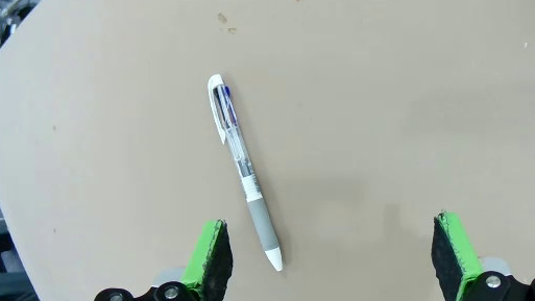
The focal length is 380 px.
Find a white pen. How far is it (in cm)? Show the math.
Position in the image: (244, 170)
Edge pixels: (213, 76), (274, 268)
Apparent size = √((274 − 213)² + (268 − 76)²) = 201 px
Actual size ≈ 13.8 cm
Distance from the camera = focal length × actual size ÷ apparent size = 380 × 13.8 ÷ 201 = 26.1 cm
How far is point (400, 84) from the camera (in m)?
0.245
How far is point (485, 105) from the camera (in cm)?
23.6
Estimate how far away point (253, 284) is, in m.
0.244
